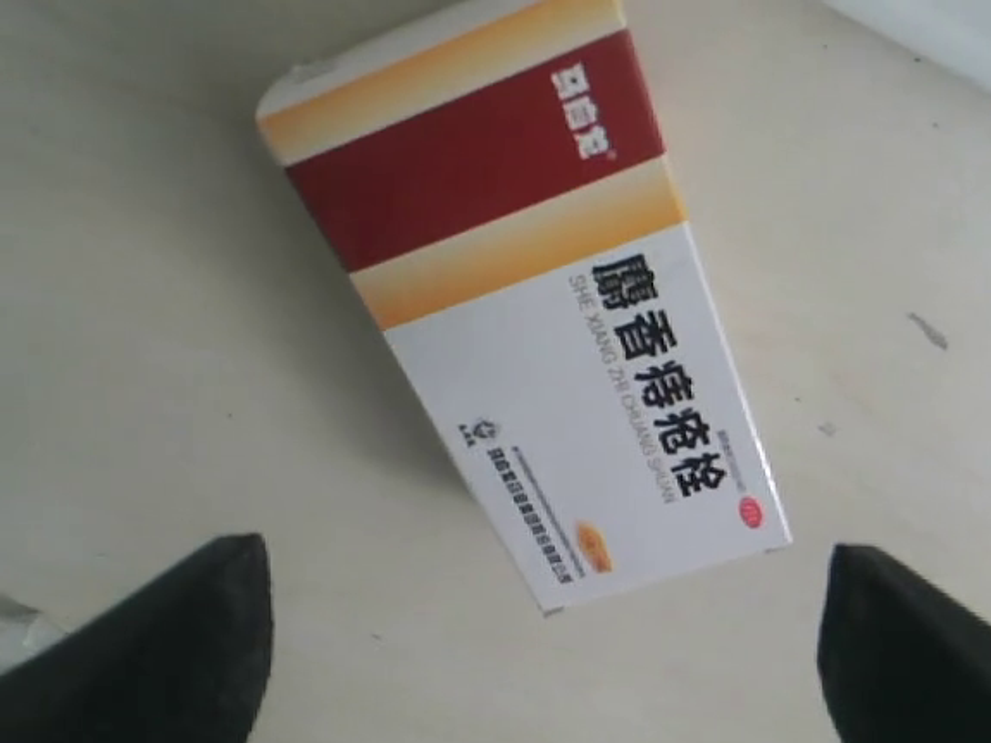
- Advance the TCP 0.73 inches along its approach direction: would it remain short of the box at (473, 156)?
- yep
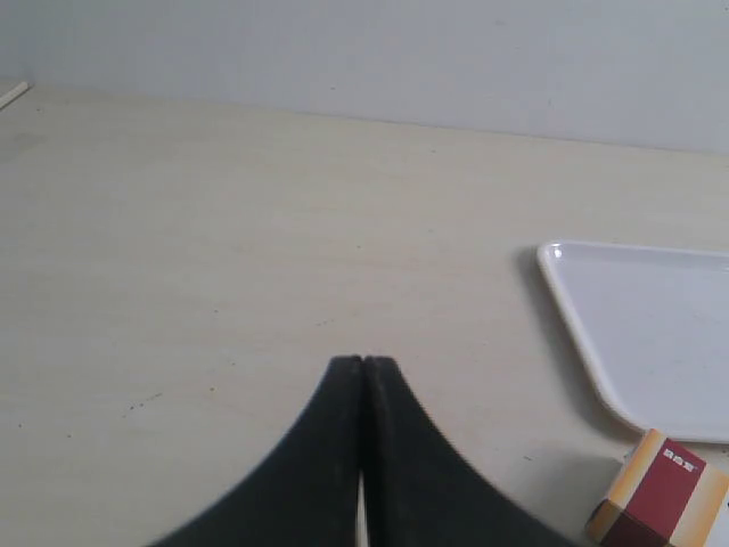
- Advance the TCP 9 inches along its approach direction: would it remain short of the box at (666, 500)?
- nope
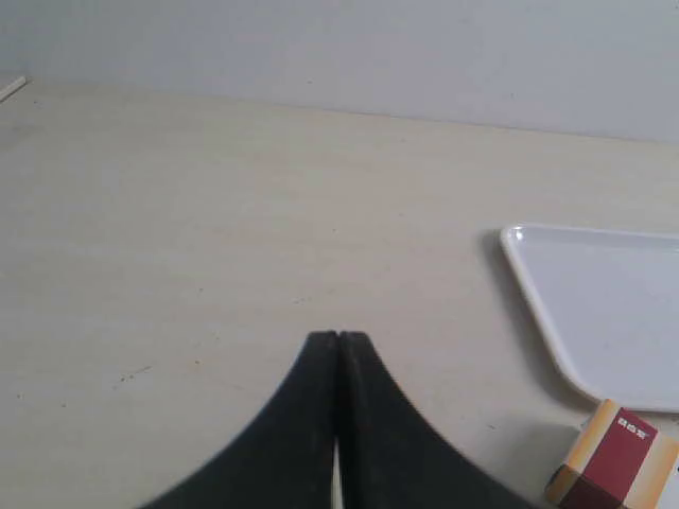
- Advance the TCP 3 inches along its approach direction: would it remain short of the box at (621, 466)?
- yep
